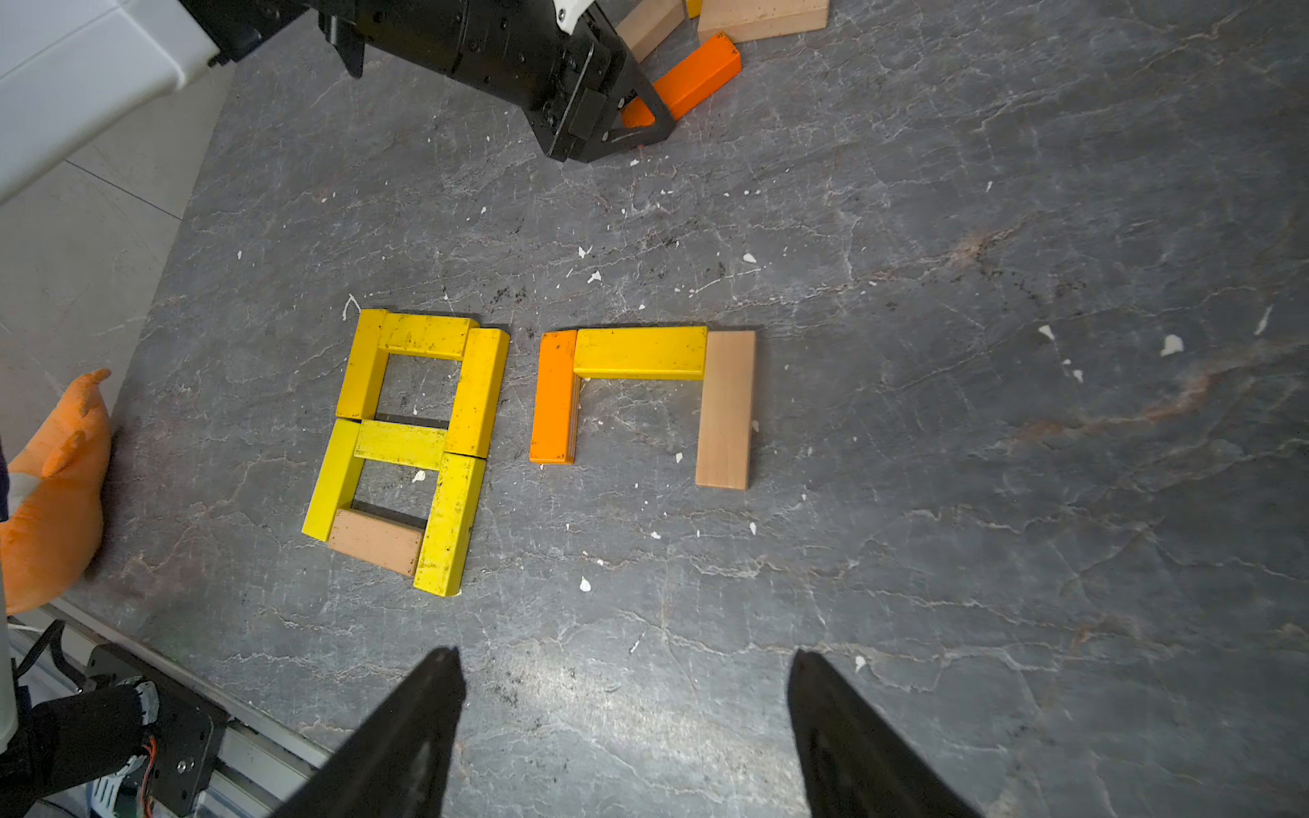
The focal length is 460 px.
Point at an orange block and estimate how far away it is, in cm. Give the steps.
Pixel: (556, 382)
Edges: (551, 464), (562, 331)
Span in pixels = sqrt((562 - 551)^2 + (464 - 331)^2) = 133 px
True span ≈ 8.7 cm
Distance from the camera = focal length * true span / span in pixels = 460 * 8.7 / 133 = 30.1 cm
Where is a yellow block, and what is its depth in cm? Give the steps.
Pixel: (638, 353)
Edges: (575, 353), (705, 353)
Span in pixels = 705 - 575 = 130 px
True span ≈ 8.9 cm
Distance from the camera = focal length * true span / span in pixels = 460 * 8.9 / 130 = 31.5 cm
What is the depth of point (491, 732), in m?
0.293
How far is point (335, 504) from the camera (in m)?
0.363
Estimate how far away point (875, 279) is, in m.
0.274
